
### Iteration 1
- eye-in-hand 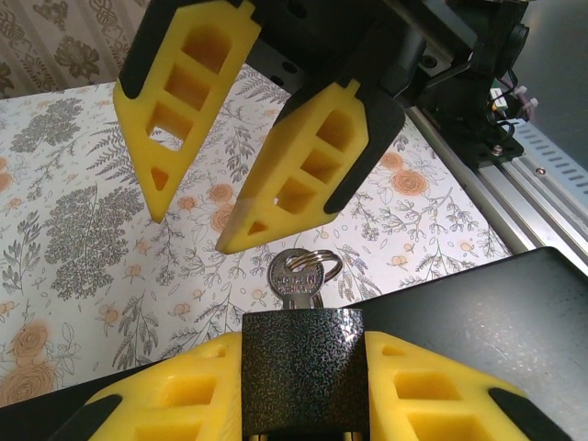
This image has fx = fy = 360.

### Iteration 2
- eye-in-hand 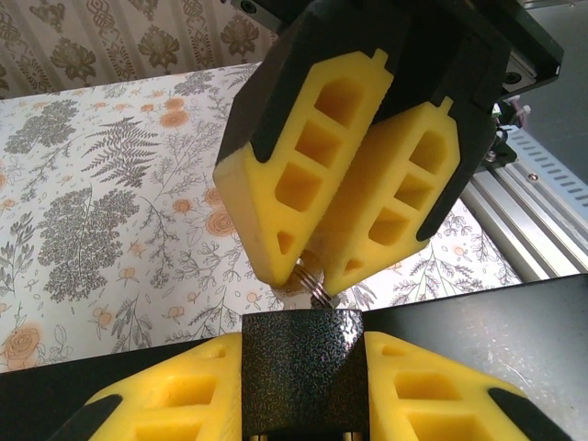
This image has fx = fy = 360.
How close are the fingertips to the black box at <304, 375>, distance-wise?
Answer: roughly 0.5 in
